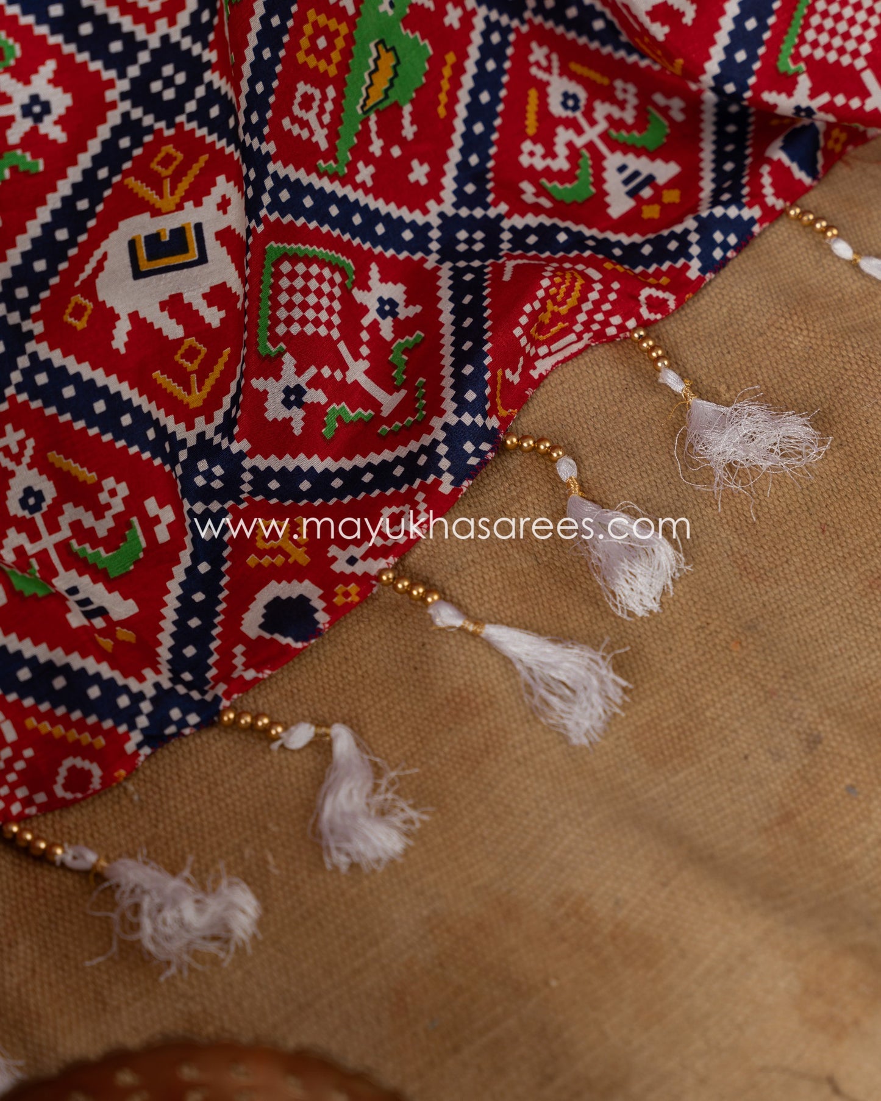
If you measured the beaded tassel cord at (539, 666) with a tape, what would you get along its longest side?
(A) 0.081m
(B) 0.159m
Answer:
(A) 0.081m
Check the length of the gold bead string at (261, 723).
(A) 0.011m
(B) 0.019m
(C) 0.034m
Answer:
(C) 0.034m
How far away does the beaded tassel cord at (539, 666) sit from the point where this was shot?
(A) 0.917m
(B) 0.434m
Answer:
(B) 0.434m
